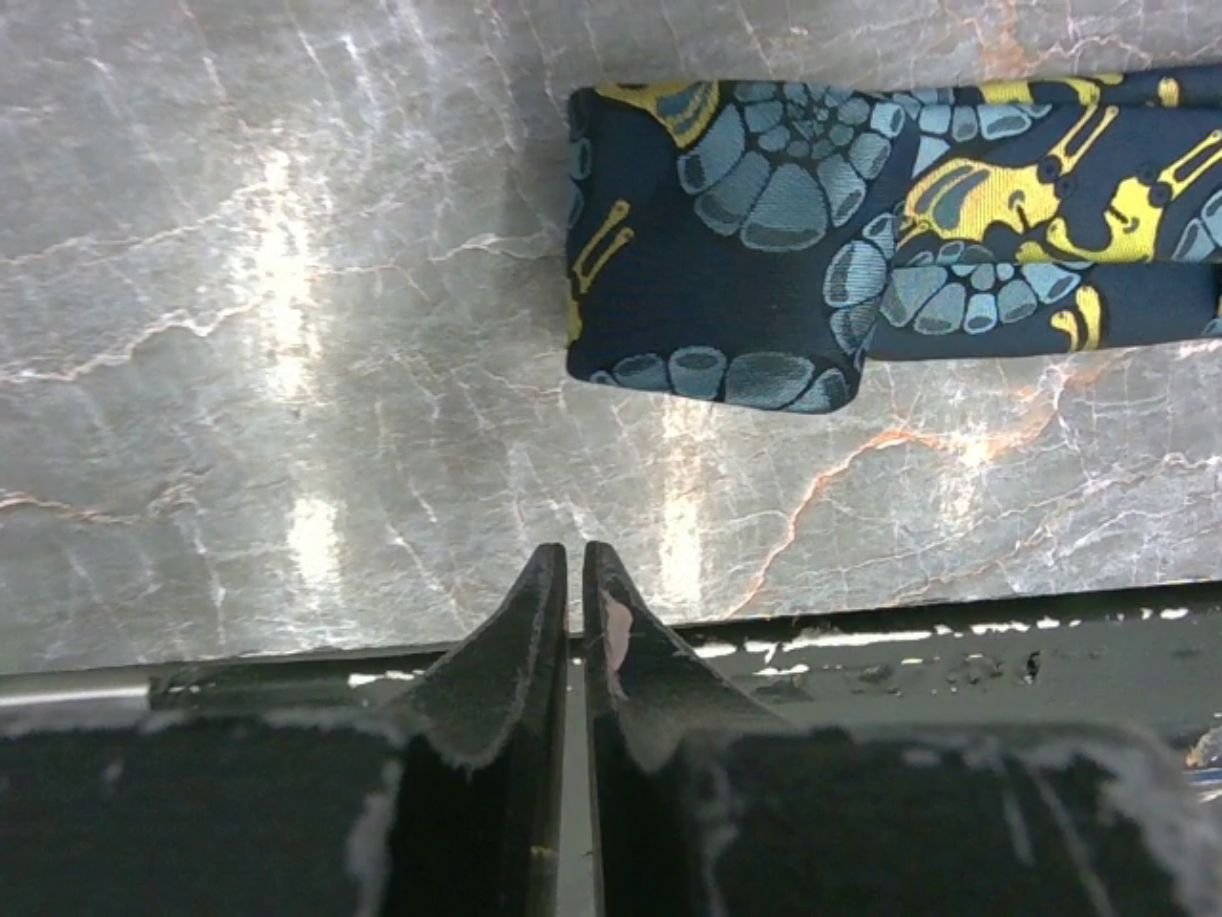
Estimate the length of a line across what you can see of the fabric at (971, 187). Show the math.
Physical size ≈ 5.9 cm
Edge pixels: (966, 88), (980, 357)
Apparent size = √((980 − 966)² + (357 − 88)²) = 269 px
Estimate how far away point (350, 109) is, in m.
0.163
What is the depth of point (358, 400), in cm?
18.2
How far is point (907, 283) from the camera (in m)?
0.185
